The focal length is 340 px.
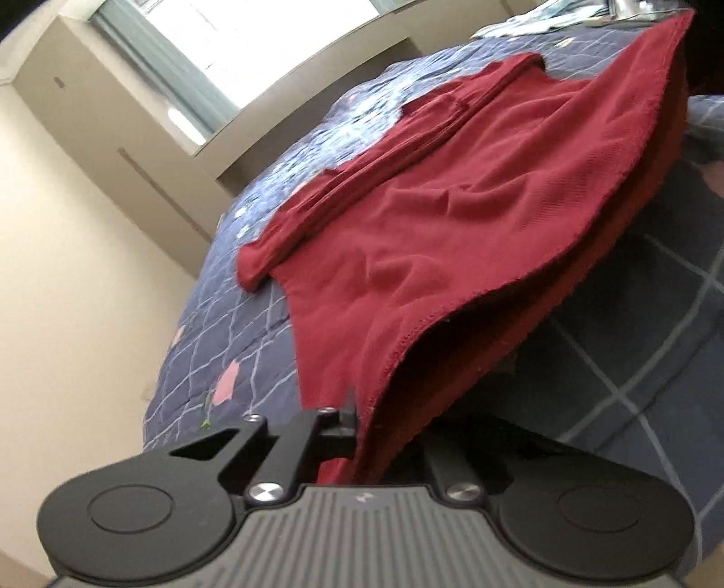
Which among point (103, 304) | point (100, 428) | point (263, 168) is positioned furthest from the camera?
point (263, 168)

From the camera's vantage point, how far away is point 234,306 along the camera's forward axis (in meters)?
0.432

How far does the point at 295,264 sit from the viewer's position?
367 millimetres

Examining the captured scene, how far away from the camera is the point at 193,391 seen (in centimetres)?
35.2

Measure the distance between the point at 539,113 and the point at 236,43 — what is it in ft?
7.712

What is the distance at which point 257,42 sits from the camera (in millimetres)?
1594

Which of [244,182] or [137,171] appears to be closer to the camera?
[137,171]

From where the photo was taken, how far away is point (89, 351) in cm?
96.0

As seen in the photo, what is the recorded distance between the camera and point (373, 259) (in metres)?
0.260

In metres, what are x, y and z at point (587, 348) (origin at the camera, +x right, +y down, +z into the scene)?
(0.097, 0.015, 0.123)

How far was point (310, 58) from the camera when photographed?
1388 millimetres

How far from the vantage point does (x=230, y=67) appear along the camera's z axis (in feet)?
5.414

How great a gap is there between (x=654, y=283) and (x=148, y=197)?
213.9 cm

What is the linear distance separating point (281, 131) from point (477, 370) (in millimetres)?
2064

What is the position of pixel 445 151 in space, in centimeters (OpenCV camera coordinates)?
(8.4, -17.3, 32.0)

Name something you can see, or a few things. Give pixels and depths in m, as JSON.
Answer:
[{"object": "dark red shirt", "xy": [453, 217], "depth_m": 0.231}, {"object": "quilt", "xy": [235, 344], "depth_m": 0.355}]

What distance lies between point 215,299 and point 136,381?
0.949 m

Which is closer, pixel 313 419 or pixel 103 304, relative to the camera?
pixel 313 419
